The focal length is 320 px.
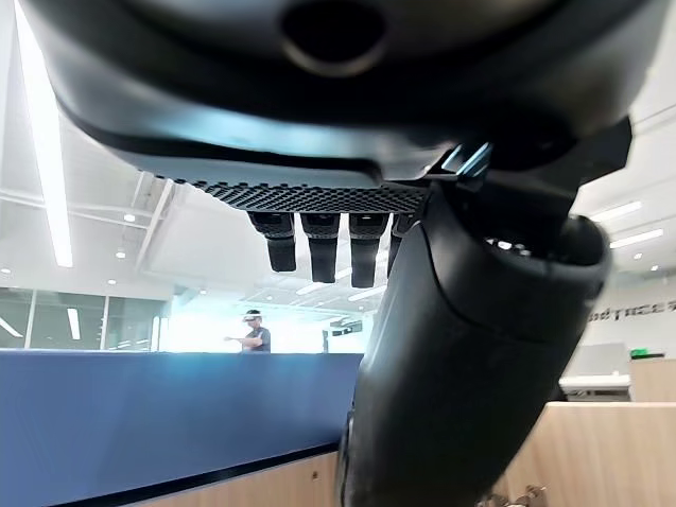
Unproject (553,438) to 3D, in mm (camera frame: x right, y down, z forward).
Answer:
(217, 187, 307)

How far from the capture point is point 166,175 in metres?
0.07

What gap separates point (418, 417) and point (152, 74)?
0.239 ft

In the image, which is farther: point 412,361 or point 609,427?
point 609,427

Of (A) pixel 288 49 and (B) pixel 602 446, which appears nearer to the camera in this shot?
(A) pixel 288 49

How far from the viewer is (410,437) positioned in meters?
0.06

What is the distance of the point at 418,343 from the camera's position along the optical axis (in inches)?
2.46

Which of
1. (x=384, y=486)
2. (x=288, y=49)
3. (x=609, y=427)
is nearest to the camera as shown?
(x=288, y=49)

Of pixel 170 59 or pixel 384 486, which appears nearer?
pixel 170 59

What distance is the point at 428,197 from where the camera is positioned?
2.70 inches

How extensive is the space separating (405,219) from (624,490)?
353 mm

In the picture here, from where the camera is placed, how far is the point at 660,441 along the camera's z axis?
250 mm

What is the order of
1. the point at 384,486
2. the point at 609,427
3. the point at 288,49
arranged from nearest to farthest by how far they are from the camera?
the point at 288,49, the point at 384,486, the point at 609,427

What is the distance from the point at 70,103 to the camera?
5.3 centimetres

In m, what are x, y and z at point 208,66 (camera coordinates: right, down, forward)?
(-0.018, -0.027, 0.048)

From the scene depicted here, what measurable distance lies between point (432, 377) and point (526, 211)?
34 mm

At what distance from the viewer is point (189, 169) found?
7.0 cm

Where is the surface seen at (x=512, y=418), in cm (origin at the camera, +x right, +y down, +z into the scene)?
(3.3, 3.1, 5.9)

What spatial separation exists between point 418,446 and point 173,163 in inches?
2.94

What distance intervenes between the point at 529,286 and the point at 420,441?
3.7cm

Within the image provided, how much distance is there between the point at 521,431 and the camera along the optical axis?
0.06 metres

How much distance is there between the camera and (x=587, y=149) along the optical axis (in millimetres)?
53
